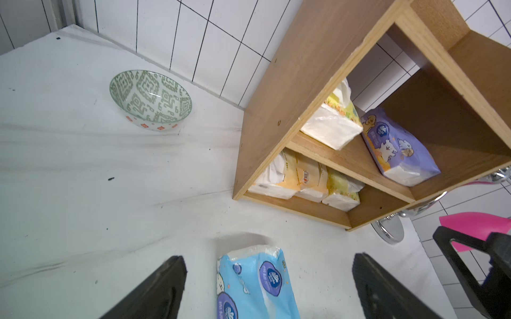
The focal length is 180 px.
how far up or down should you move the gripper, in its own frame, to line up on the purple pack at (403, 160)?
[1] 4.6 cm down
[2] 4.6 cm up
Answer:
1
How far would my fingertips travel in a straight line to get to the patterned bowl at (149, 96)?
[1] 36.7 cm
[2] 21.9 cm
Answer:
1
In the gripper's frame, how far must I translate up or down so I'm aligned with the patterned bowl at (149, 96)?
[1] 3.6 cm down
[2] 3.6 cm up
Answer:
2
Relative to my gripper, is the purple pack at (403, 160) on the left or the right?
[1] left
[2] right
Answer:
2
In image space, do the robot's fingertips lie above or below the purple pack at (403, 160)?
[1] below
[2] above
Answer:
1
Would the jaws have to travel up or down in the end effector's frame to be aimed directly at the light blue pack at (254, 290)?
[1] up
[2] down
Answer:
2
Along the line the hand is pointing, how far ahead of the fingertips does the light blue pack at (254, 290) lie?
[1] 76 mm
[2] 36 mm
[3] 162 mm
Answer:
1
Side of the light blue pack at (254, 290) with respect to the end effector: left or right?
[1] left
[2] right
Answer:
1
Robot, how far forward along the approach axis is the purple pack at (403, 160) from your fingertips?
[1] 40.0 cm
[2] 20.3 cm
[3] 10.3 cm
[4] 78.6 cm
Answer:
2
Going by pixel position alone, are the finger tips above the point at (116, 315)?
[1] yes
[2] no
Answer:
1
